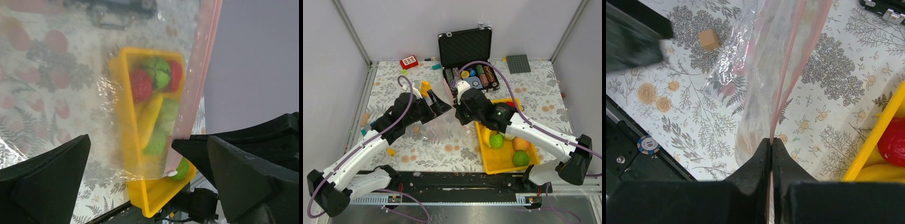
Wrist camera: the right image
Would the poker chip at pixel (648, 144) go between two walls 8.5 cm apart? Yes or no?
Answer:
Yes.
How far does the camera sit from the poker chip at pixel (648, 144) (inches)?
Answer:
Roughly 15.8 in.
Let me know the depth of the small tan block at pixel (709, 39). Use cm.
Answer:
Roughly 36.5 cm.
